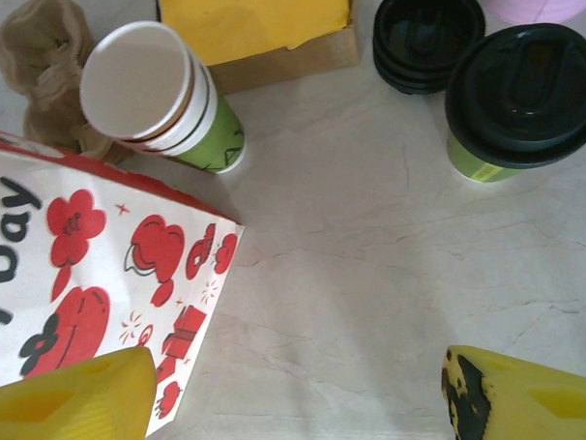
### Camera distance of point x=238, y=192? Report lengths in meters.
Point x=238, y=192 sits about 0.390 meters away.

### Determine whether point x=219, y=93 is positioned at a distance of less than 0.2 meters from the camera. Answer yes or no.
No.

